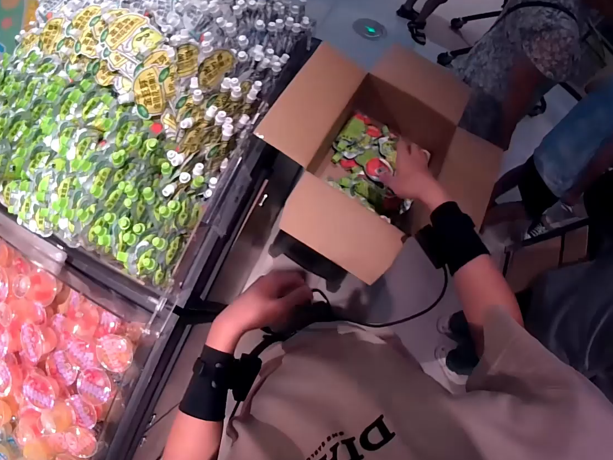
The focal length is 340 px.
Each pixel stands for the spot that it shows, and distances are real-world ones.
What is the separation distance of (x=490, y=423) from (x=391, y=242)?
47.6 cm

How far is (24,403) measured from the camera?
43.4 cm

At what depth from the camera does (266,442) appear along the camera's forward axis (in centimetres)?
29.7

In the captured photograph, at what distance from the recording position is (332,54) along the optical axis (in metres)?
0.701

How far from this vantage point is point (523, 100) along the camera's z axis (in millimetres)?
885

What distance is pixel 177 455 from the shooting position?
1.200ft

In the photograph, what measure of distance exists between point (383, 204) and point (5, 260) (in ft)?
2.785

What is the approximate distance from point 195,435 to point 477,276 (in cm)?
44.6

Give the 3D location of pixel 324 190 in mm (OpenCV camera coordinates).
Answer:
(35, -76, 645)

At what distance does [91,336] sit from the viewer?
50.2cm

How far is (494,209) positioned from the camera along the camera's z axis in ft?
5.414

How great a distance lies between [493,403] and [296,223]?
0.491 metres

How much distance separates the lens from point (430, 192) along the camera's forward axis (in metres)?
0.506

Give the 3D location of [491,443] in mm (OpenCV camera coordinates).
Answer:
(125, 129, 162)

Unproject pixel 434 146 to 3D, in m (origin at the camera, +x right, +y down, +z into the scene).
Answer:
(0.348, -0.228, 0.857)

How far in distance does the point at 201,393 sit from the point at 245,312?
0.130 metres

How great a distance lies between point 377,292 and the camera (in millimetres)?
1606
